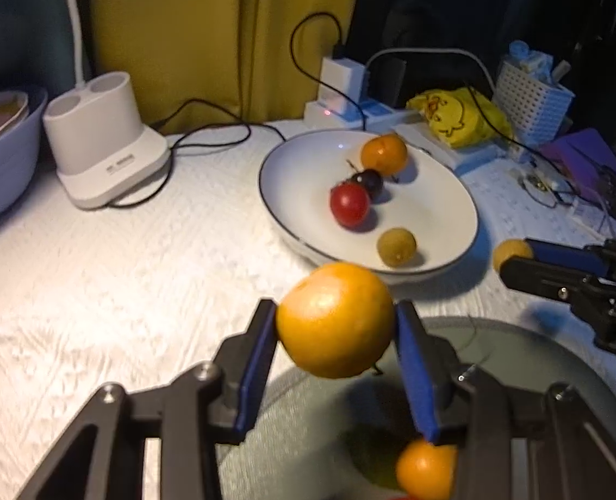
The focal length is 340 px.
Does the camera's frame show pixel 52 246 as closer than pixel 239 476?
No

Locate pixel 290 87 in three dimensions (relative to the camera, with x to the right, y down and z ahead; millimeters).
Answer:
(-22, -181, 342)

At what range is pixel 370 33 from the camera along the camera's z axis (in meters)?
0.370

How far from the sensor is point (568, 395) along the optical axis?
0.061 metres

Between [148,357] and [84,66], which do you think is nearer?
[148,357]

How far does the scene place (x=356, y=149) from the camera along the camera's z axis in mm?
306

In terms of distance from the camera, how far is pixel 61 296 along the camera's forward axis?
175 millimetres

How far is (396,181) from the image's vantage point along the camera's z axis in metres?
0.299

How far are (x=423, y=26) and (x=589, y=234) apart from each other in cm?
40.5

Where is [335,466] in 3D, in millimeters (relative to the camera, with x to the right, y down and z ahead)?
(11, 106, 138)

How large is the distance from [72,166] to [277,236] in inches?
7.75

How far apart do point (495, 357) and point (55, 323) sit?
282mm

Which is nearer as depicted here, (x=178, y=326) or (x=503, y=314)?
(x=178, y=326)

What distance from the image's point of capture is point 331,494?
0.416ft

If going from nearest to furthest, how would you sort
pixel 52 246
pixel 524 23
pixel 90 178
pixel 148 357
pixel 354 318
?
pixel 354 318 < pixel 148 357 < pixel 52 246 < pixel 90 178 < pixel 524 23

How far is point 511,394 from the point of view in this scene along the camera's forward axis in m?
0.070

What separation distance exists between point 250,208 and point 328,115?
154 mm

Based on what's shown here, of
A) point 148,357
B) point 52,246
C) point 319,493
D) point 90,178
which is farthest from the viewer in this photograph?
point 90,178

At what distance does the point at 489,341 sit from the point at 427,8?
0.504 meters

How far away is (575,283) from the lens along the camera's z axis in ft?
0.387

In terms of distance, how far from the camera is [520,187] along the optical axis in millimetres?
339

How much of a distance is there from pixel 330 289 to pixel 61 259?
0.679ft

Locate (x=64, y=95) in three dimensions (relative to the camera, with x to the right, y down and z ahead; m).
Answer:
(-0.220, -0.131, 0.213)
